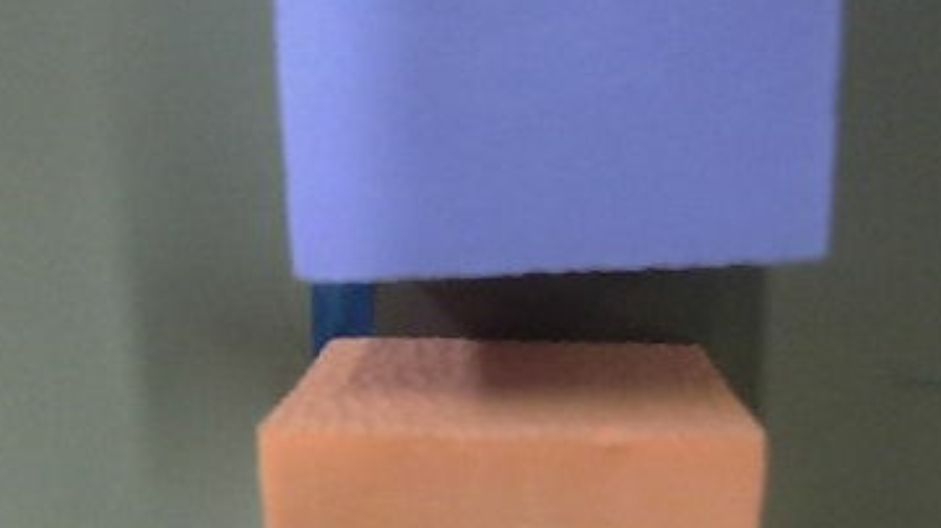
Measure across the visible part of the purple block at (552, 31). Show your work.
True size ≈ 5.8 cm
Opposite edges: (279, 31), (838, 31)
Size in the image = 838 − 279 = 559 px
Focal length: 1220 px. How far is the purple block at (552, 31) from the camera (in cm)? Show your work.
Depth = focal length × true size ÷ size in the image = 1220 × 5.8 ÷ 559 = 12.7 cm
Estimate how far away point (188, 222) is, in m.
0.193
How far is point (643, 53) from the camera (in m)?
0.125
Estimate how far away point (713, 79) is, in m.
0.126
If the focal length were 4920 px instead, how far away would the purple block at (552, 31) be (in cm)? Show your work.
Depth = focal length × true size ÷ size in the image = 4920 × 5.8 ÷ 559 = 51.0 cm
